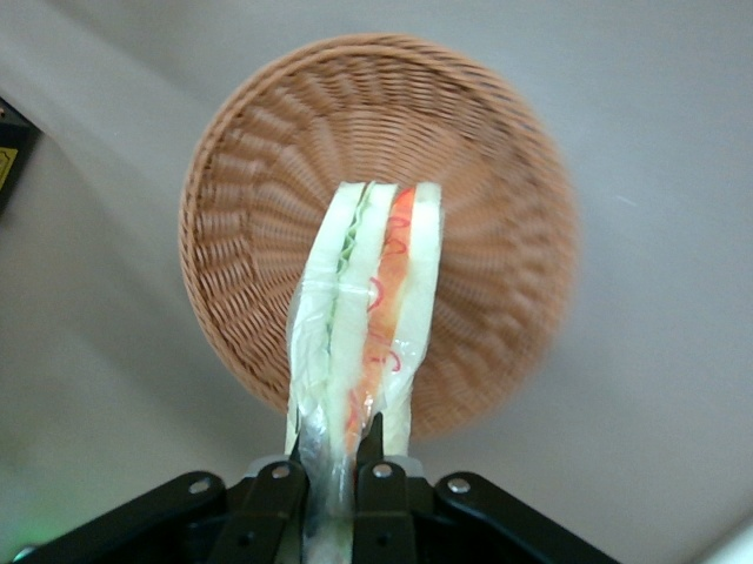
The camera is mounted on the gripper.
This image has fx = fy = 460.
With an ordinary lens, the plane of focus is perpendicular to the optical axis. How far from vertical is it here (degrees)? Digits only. 74
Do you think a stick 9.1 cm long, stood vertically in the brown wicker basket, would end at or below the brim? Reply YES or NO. NO.
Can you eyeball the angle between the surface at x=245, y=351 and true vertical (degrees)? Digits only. 36
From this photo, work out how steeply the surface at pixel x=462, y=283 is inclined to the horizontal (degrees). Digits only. 3
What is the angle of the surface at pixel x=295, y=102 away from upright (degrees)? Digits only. 35
